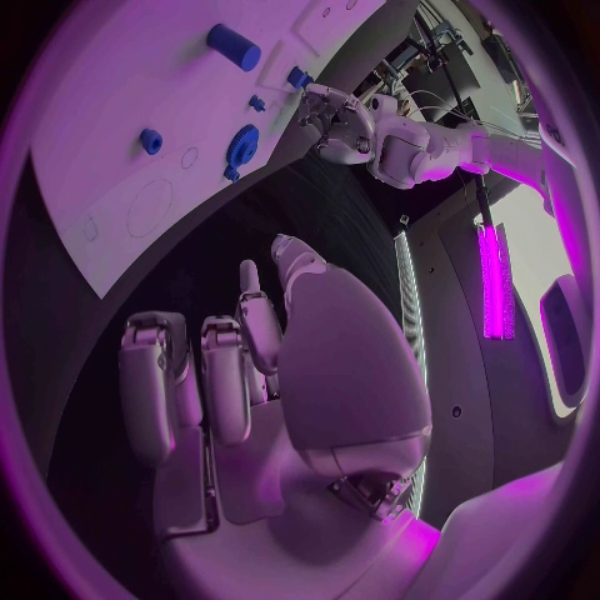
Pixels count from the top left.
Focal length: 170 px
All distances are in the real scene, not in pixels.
distance from the spot at pixel x=186, y=141 to the spot at pixel x=238, y=149	9 centimeters
distance the spot at pixel x=153, y=221 to the spot at pixel x=169, y=148	7 centimeters
the spot at pixel x=153, y=221 camera range	14 centimeters
